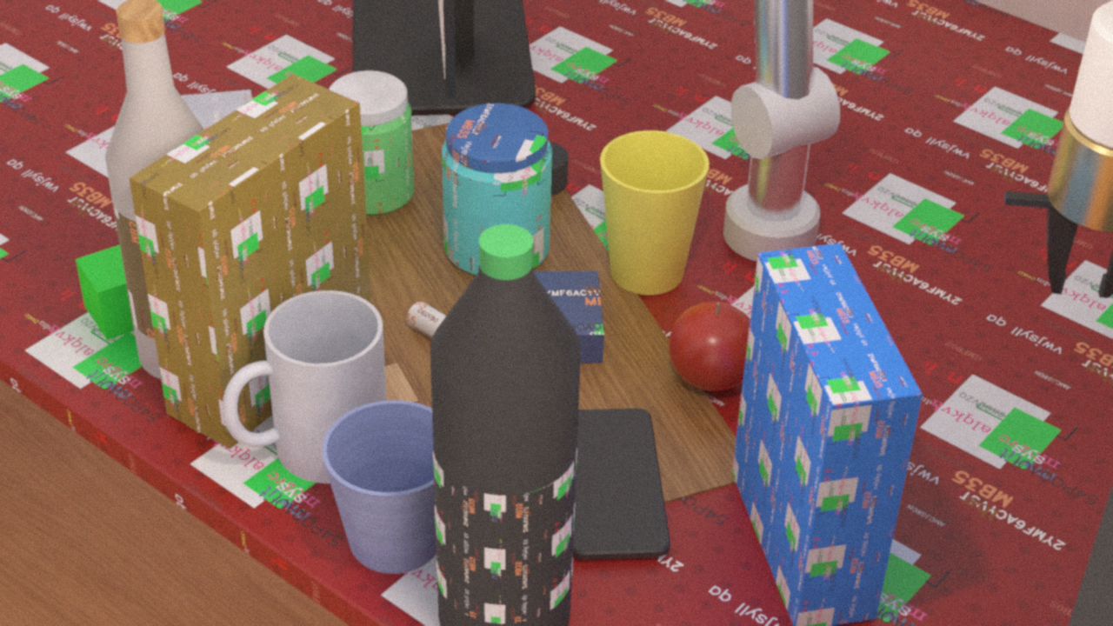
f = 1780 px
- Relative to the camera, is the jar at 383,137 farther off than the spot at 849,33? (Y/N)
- N.
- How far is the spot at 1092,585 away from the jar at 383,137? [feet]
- It's about 2.8 ft.
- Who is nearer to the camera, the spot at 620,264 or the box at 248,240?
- It's the box at 248,240.
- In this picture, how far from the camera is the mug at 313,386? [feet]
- Close to 4.0 ft.
